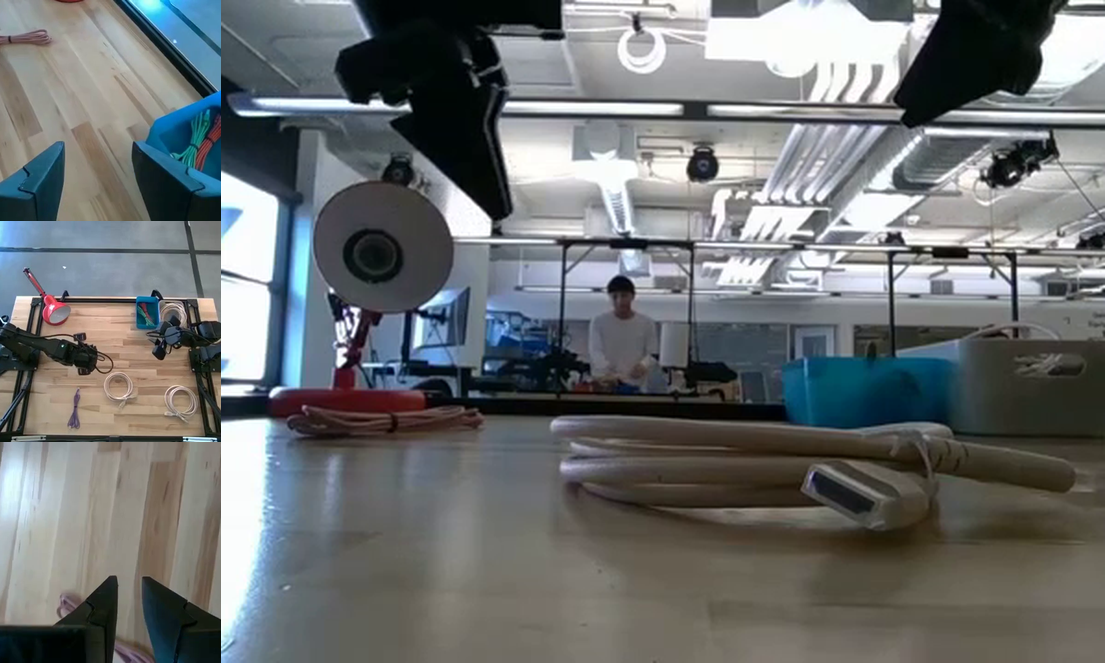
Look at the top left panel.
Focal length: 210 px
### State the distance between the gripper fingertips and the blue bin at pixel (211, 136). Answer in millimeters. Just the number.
323

